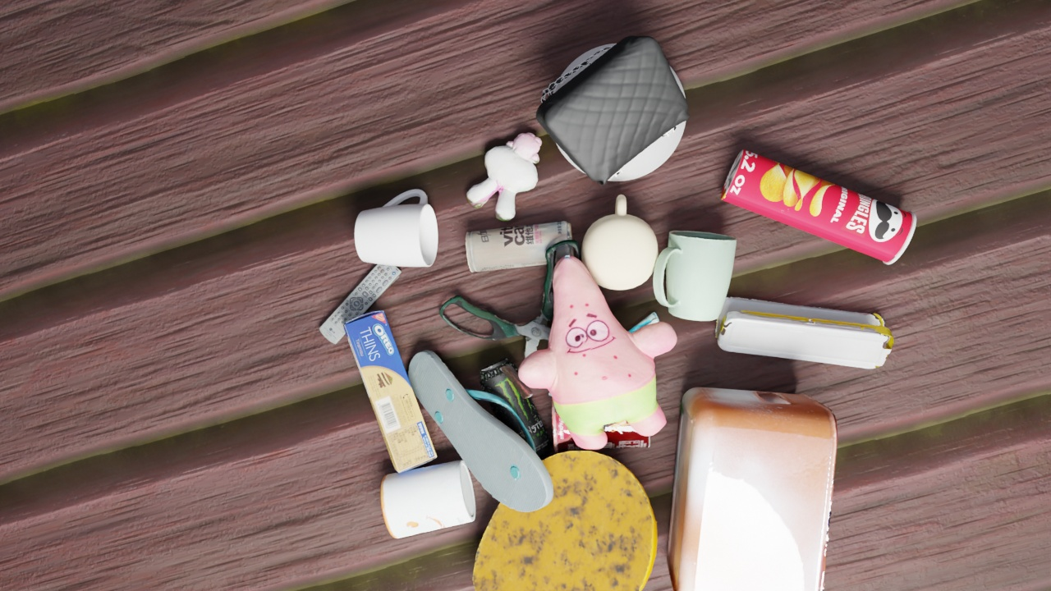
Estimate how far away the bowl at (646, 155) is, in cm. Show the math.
Opposite edges: (542, 96), (685, 96)
Actual size ≈ 18.1 cm
Size in pixels = 685 - 542 = 143 px
Focal length ≈ 750 px
Distance from the camera = focal length × actual size / size in pixels = 750 × 18.1 / 143 = 94.9 cm
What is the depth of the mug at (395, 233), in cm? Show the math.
Opposite edges: (353, 228), (438, 228)
Actual size ≈ 11.0 cm
Size in pixels = 438 - 353 = 85 px
Distance from the camera = focal length × actual size / size in pixels = 750 × 11.0 / 85 = 97.1 cm
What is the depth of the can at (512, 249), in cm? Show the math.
Opposite edges: (465, 250), (572, 238)
Actual size ≈ 13.9 cm
Size in pixels = √((572 - 465)² + (250 - 238)²) = 108 px
Distance from the camera = focal length × actual size / size in pixels = 750 × 13.9 / 108 = 96.5 cm
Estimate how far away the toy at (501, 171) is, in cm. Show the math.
Opposite edges: (535, 134), (496, 218)
Actual size ≈ 12.0 cm
Size in pixels = √((535 - 496)² + (218 - 134)²) = 93 px
Distance from the camera = focal length × actual size / size in pixels = 750 × 12.0 / 93 = 96.8 cm
